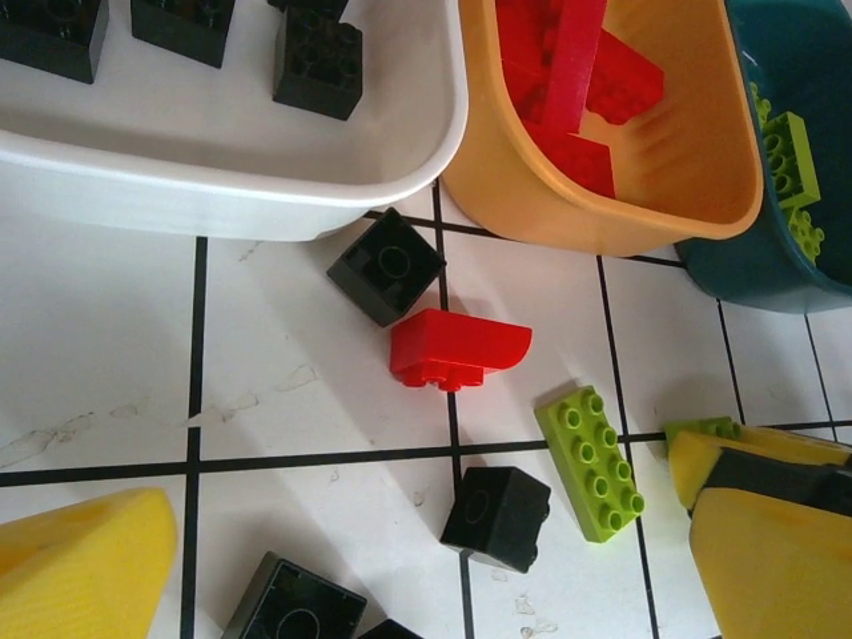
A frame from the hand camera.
Prompt: For a loop over y counting up from 0 in top-left-origin pixel coordinates, which is reached first, the black plastic cube near (501,509) or the small red plastic brick near (447,349)?
Response: the small red plastic brick

Prompt: If a gradient fades the image to black at its bottom edge, which of the small red plastic brick near (447,349) or the black plastic cube near (501,509) would be dimmed more?
Response: the black plastic cube

